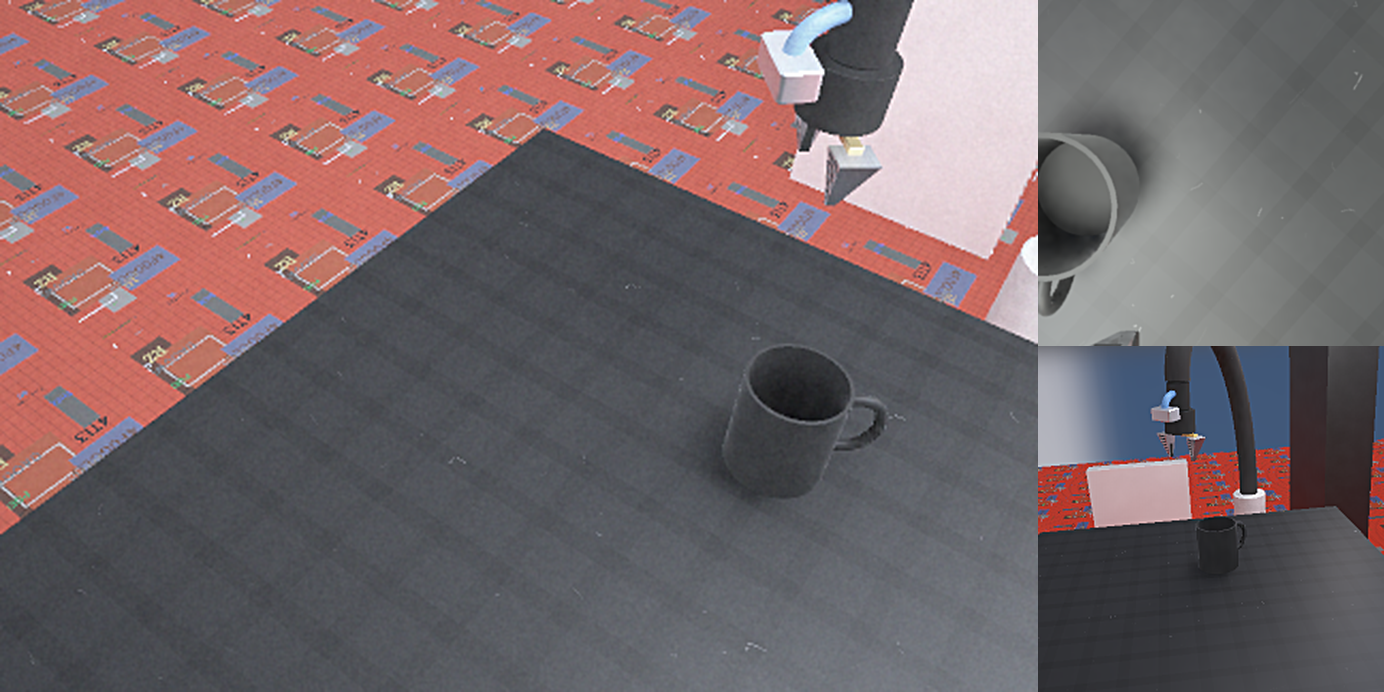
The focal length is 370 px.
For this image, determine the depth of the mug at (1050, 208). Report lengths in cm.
Its depth is about 29.2 centimeters.

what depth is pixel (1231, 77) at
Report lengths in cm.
It's roughly 29.5 centimeters from the lens.

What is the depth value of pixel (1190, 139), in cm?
Maybe 29.7 centimeters.

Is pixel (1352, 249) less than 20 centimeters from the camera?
no

